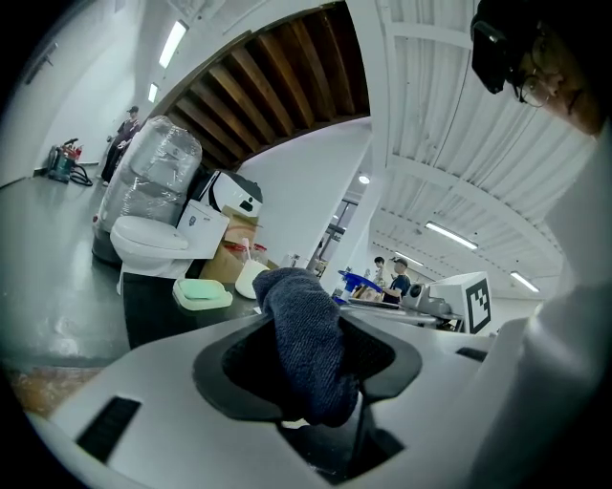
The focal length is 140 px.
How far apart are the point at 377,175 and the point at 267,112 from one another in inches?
71.00

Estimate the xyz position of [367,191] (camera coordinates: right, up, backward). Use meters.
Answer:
(0.964, 0.829, -2.092)

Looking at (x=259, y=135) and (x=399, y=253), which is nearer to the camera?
(x=259, y=135)

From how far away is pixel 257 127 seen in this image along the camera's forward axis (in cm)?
139.5

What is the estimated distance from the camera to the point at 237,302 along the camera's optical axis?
1.101ft

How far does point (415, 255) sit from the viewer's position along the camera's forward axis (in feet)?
13.641

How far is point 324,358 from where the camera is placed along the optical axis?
70 millimetres

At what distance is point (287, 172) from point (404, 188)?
2.170m

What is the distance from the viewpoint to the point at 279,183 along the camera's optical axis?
159.8 centimetres

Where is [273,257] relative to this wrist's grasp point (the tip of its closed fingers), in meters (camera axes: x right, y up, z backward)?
(-0.341, -0.080, -1.323)

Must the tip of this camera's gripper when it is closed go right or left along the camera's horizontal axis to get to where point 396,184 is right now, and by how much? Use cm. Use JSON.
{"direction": "right", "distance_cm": 166.7}

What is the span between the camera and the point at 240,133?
4.743 ft

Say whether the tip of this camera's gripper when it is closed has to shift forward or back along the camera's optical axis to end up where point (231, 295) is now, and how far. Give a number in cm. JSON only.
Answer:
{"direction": "forward", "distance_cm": 21.0}

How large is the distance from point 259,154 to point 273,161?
0.372m

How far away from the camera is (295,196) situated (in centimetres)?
149.5

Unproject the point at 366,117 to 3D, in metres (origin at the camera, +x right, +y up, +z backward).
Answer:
(0.770, 1.610, -1.408)

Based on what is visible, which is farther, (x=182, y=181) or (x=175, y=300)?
(x=182, y=181)

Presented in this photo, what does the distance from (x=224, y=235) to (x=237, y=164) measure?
1491mm

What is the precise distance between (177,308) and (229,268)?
30.02 inches

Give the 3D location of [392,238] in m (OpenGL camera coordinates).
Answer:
(2.976, 0.204, -4.547)

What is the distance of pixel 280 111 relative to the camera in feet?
4.169

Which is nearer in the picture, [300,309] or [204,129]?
[300,309]

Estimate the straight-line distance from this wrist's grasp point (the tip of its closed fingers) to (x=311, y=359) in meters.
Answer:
0.042

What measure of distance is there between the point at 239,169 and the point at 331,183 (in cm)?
151.4

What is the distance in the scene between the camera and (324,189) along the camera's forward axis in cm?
140.6

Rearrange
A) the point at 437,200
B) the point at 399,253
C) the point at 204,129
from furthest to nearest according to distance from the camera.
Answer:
the point at 399,253 > the point at 437,200 > the point at 204,129

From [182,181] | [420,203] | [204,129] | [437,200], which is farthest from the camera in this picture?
[420,203]
